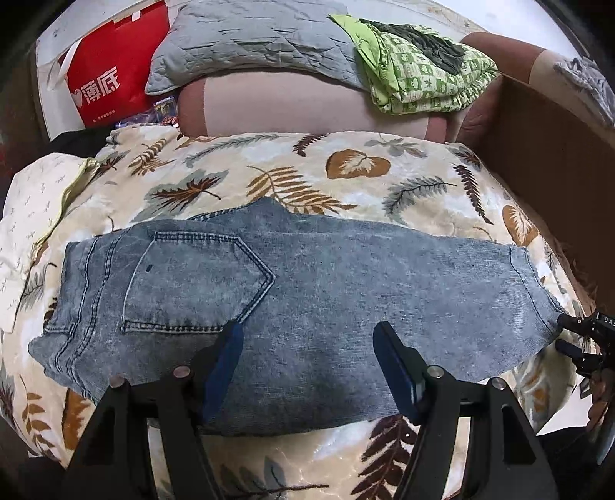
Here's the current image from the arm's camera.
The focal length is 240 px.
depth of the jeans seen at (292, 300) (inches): 7.9
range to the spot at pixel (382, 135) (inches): 21.3
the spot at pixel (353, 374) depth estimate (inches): 6.2
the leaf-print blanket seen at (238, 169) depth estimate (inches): 14.5
